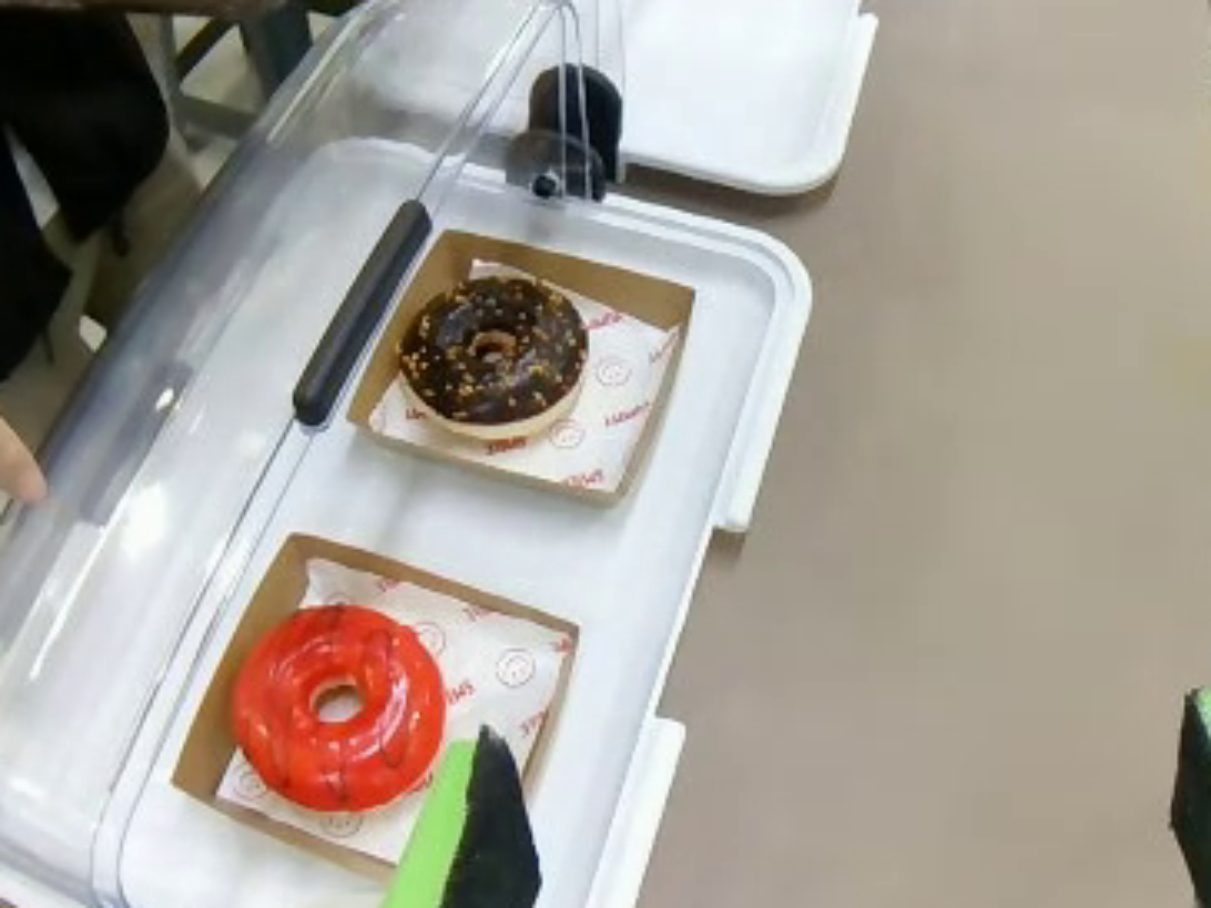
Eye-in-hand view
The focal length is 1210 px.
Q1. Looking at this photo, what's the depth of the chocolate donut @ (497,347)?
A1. 0.594 meters or so.

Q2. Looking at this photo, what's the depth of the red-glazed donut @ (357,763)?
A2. 0.456 meters or so.

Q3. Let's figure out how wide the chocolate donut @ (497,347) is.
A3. Just about 0.092 meters.

